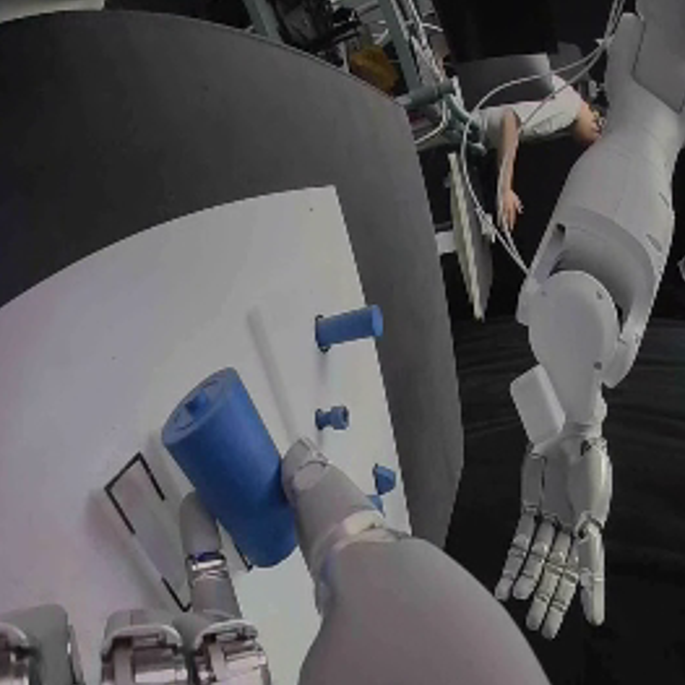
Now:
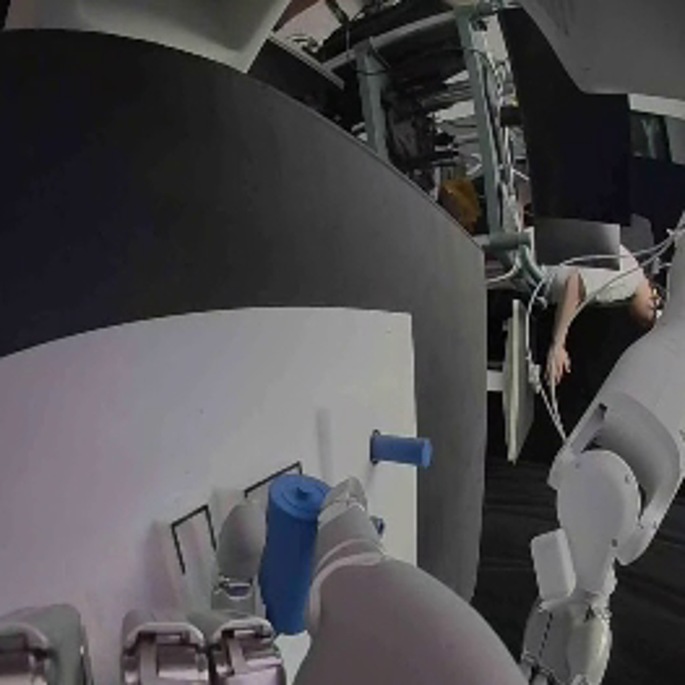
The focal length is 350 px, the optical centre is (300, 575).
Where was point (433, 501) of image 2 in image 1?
[401, 375]
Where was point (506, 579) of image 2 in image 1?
[494, 440]
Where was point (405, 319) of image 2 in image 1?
[328, 192]
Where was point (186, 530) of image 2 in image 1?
[126, 488]
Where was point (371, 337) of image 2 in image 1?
[292, 219]
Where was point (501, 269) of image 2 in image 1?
[429, 125]
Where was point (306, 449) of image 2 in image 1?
[241, 356]
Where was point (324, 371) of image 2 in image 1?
[246, 269]
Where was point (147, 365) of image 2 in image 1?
[42, 334]
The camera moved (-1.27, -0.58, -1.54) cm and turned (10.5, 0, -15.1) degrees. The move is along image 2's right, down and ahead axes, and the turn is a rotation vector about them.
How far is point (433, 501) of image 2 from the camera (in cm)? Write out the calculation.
In image 1: (401, 375)
Lens distortion: too large to triangulate
Depth by eye: about 41.7 cm
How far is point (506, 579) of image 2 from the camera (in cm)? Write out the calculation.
In image 1: (494, 440)
Lens distortion: too large to triangulate
Depth by eye: about 135.5 cm
